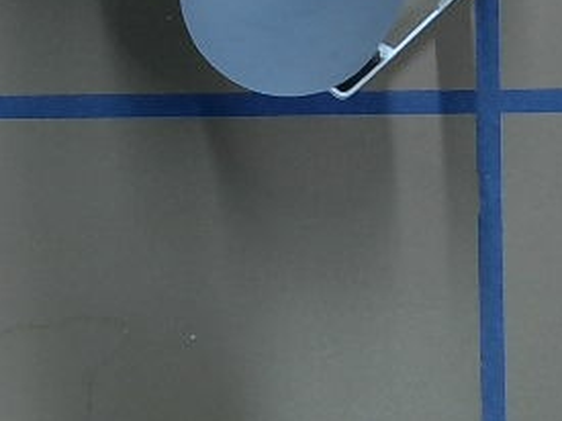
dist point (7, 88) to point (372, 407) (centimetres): 20.6
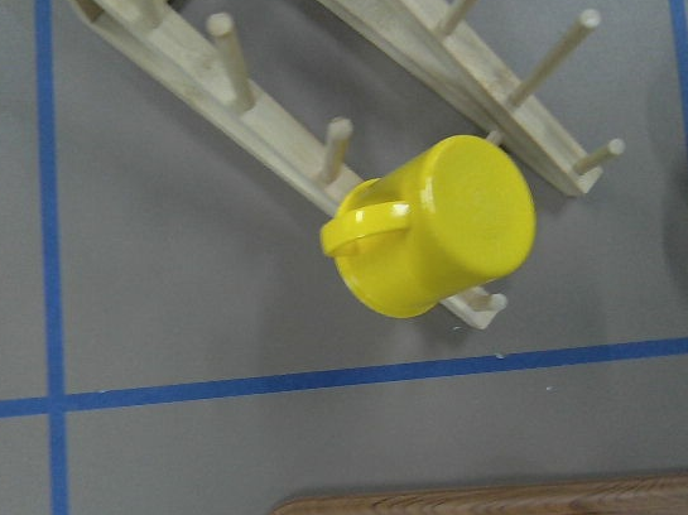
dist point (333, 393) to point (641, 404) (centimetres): 19.0
